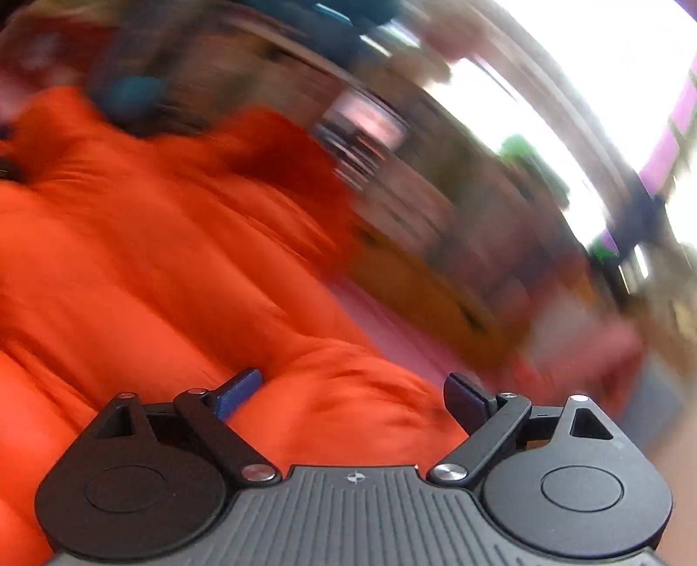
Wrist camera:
Measured from the camera, pixel (164, 264) is 158 mm away.
The distance from the camera to pixel (299, 139) is 317 mm.
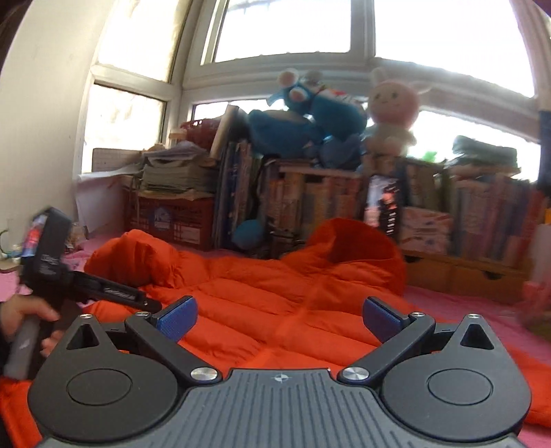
Measured from the camera, pixel (270, 155) is 635 mm away.
The distance from the camera to pixel (491, 135) is 534 mm.
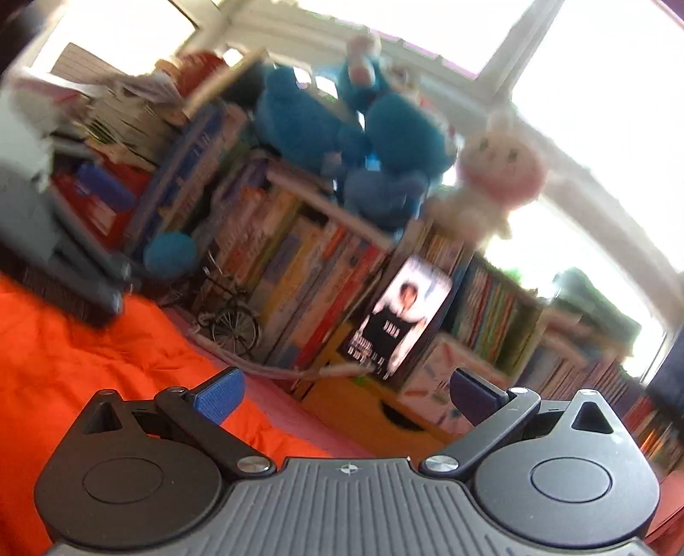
Measured from the camera, pixel (117, 118) is 327 mm away.
The distance from the camera to pixel (249, 161) is 402 mm.
